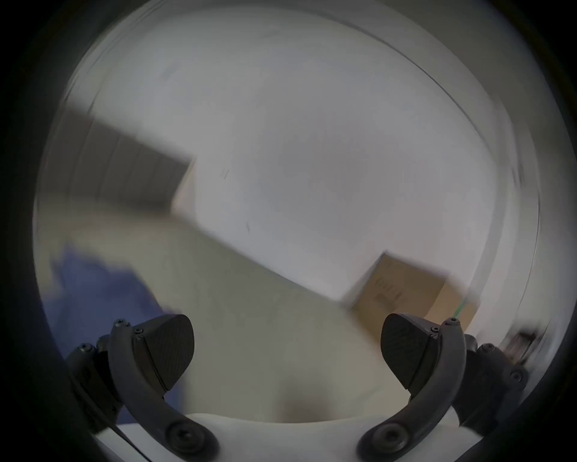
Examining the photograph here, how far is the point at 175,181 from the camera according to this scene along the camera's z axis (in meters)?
0.946

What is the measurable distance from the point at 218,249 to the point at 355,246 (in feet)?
3.006

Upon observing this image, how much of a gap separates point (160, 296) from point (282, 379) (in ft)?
1.384

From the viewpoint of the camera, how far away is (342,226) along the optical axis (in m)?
1.109

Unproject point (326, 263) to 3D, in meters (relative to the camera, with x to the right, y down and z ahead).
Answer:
(0.256, 0.214, 1.130)

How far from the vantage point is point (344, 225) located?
110.8 cm

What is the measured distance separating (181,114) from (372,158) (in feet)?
5.208

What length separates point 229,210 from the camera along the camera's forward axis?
1.113 metres

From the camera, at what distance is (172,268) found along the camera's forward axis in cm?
57.3

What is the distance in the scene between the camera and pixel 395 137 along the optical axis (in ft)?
3.401

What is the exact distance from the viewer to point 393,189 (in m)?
1.074

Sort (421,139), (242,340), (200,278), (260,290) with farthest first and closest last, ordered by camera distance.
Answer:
(421,139) → (260,290) → (200,278) → (242,340)

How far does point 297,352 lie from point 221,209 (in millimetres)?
982

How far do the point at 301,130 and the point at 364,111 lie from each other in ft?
1.797

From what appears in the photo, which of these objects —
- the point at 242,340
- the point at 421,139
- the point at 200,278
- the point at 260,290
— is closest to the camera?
the point at 242,340

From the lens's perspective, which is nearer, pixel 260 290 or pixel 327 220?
pixel 260 290

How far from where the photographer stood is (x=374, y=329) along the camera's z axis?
818 millimetres

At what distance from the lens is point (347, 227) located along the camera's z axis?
1.109 metres

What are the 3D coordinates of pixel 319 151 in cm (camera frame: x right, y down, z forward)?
(21.1, -54.6, 106.9)

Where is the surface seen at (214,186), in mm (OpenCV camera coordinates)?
(-525, -318, 1099)

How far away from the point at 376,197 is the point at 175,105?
72.82 inches

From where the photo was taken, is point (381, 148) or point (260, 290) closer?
point (260, 290)

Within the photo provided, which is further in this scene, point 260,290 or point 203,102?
point 203,102
